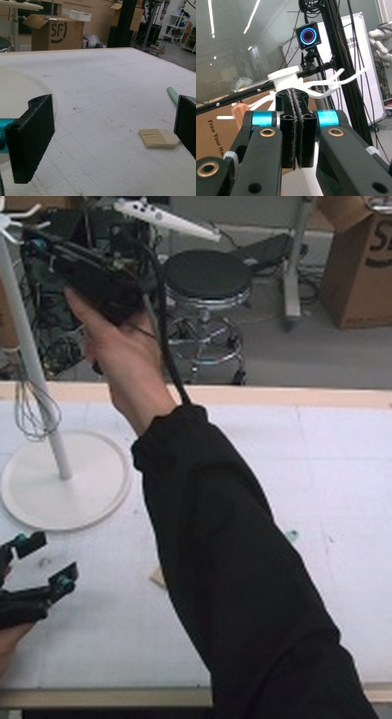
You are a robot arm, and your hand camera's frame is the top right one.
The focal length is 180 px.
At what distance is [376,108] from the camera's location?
2.266 meters

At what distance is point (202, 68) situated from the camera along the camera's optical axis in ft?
7.506

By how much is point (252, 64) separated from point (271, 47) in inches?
15.91

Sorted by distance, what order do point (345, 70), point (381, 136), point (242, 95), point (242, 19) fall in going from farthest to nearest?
point (242, 19)
point (381, 136)
point (345, 70)
point (242, 95)

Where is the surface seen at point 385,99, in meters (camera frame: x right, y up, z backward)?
(1.217, -0.027, -2.561)

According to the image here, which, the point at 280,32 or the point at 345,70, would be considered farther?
the point at 280,32

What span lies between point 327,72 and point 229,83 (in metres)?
1.492

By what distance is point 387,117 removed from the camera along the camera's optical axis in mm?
2490

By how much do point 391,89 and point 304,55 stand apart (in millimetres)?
2074

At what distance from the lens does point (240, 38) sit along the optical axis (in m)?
2.471

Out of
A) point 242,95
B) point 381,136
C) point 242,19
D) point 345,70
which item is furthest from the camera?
point 242,19

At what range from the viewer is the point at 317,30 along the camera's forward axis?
102.7 cm

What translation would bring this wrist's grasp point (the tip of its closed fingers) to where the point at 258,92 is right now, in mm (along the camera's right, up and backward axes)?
(-207, 43, -922)

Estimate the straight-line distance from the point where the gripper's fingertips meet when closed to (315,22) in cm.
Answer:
99.7

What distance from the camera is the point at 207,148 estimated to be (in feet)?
5.197

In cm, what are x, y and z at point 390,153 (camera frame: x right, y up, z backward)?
(88.9, -52.0, -176.4)

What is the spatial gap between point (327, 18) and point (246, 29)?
5.509ft

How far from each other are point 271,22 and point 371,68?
153.6 cm

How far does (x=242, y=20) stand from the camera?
8.078 feet

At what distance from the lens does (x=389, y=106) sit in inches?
98.26

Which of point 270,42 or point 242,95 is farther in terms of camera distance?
point 270,42

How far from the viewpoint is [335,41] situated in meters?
1.172

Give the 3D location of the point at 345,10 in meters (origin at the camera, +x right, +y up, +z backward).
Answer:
(0.620, 1.086, -2.274)

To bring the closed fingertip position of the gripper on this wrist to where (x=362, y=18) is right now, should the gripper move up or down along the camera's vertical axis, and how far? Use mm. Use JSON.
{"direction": "up", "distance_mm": 900}

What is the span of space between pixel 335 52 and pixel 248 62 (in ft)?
5.436

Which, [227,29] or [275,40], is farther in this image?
[275,40]

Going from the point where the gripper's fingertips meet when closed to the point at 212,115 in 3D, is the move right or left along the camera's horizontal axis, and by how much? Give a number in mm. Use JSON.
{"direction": "left", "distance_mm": 761}
